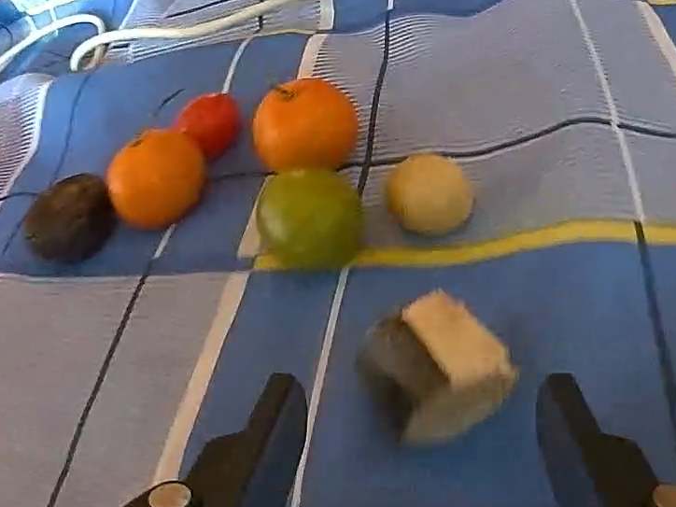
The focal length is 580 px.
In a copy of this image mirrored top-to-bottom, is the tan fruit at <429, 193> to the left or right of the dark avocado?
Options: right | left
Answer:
right
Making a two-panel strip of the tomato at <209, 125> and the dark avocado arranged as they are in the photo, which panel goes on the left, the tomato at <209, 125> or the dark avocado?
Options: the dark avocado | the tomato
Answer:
the dark avocado
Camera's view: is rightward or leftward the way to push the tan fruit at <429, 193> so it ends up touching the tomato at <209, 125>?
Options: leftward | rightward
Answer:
leftward
